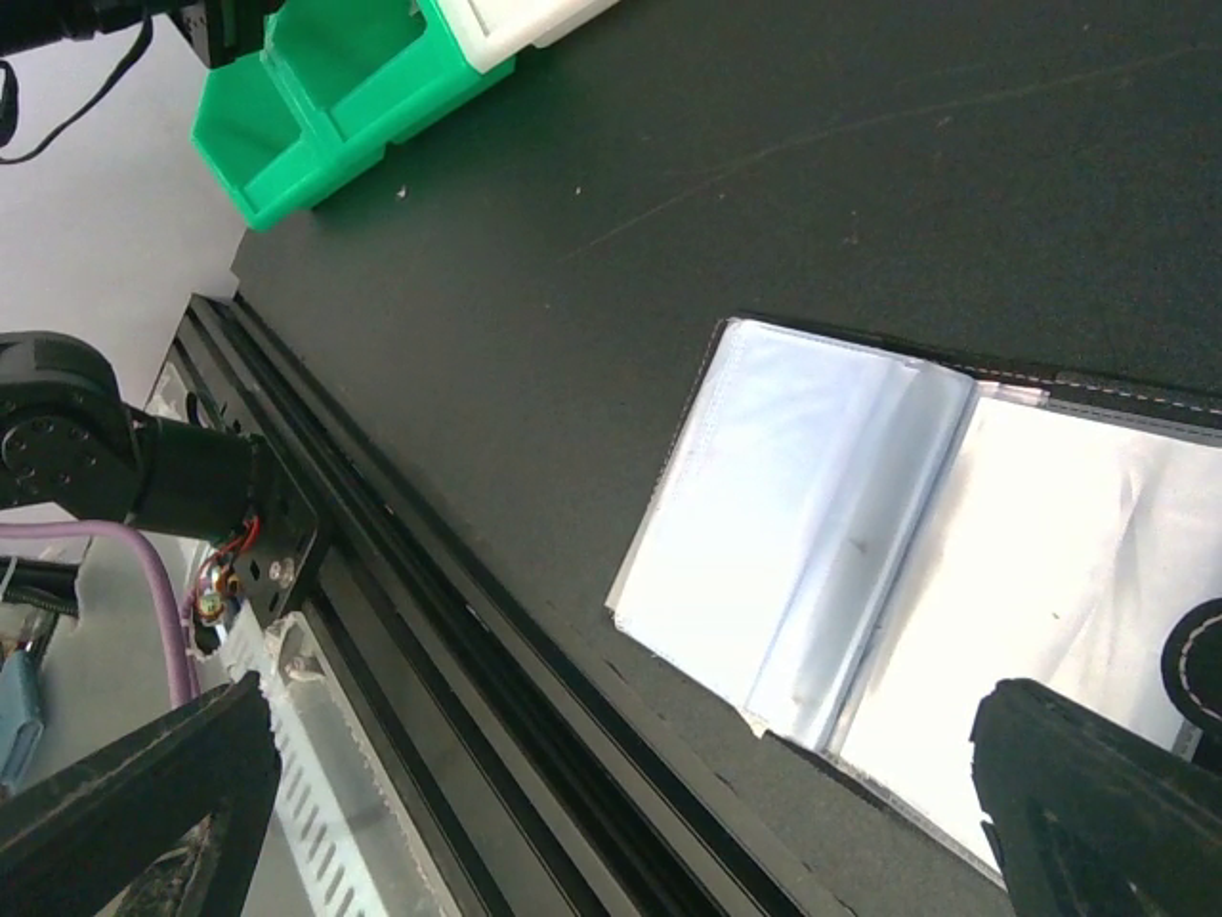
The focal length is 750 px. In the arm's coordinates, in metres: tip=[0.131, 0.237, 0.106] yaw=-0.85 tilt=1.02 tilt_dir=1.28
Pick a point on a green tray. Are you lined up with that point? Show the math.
Green tray: pixel (350, 77)
Where the gripper would land if it went straight down: (906, 725)
Gap right in the image ≈ -0.243 m
Gap up in the image ≈ 0.333 m
Image right, in the arm's axes = (cos(yaw), sin(yaw)) = (cos(-0.85), sin(-0.85)) = (0.660, -0.751)
Image up, in the arm's axes = (-sin(yaw), cos(yaw)) = (0.751, 0.660)
Move = gap right × image right + gap up × image up = -0.243 × (0.660, -0.751) + 0.333 × (0.751, 0.660) = (0.090, 0.402) m
Target = tip + move = (0.131, 0.237) + (0.090, 0.402) = (0.221, 0.639) m
Distance to move = √(0.090² + 0.402²) = 0.412 m
Lined up (within 0.02 m)? 0.412 ≥ 0.02, so no
